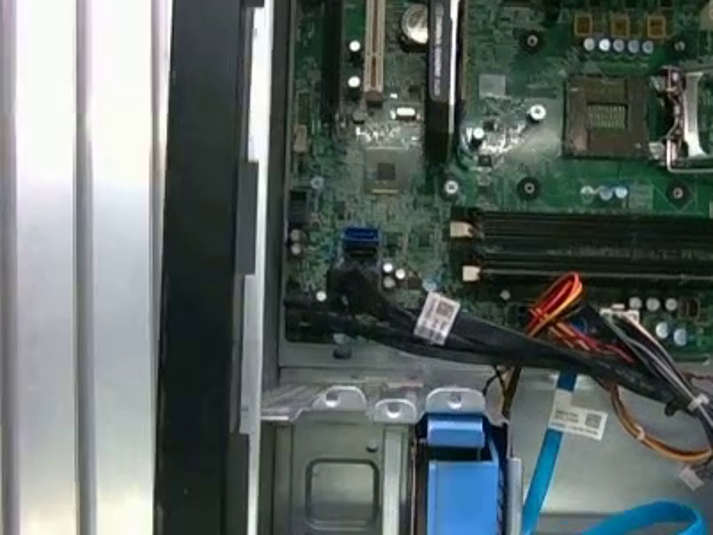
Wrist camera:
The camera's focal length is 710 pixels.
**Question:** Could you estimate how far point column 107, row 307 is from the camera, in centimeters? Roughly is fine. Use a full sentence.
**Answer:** From the viewpoint of this photo, point column 107, row 307 is 38 centimeters away.

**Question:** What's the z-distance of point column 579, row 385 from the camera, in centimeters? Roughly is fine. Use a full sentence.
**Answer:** Point column 579, row 385 appears at a camera distance of 30 centimeters.

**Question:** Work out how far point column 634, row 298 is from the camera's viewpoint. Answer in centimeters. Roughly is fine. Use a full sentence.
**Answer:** The estimated depth of point column 634, row 298 from the camera is 33 centimeters.

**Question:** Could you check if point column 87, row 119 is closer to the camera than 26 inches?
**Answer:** Yes.

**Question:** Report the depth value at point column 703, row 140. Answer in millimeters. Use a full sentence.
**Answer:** Point column 703, row 140 lies at roughly 342 millimeters from the camera.

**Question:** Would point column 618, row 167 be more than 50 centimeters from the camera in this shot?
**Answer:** No.

